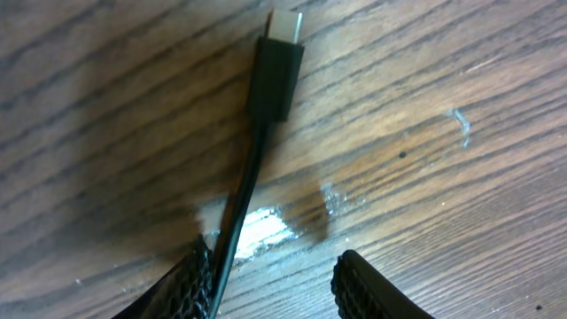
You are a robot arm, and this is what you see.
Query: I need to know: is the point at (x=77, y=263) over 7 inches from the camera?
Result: nope
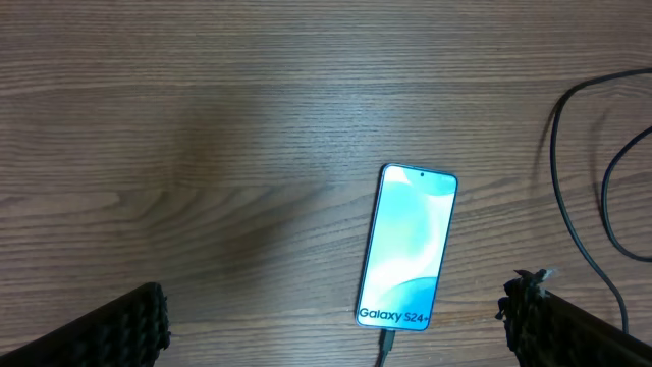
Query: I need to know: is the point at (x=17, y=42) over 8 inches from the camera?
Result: yep
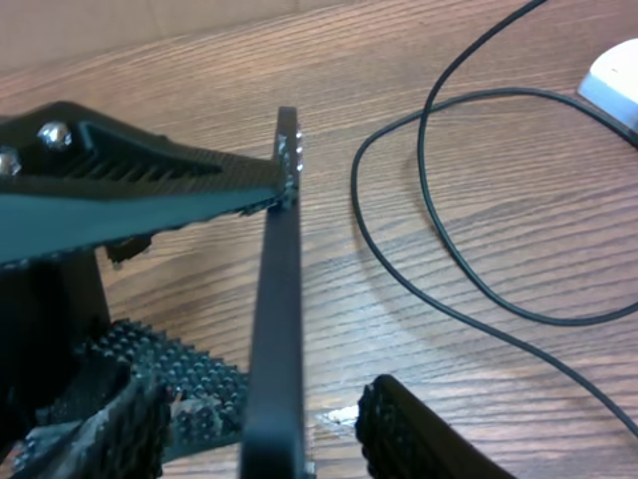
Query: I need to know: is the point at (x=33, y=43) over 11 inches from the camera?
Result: yep
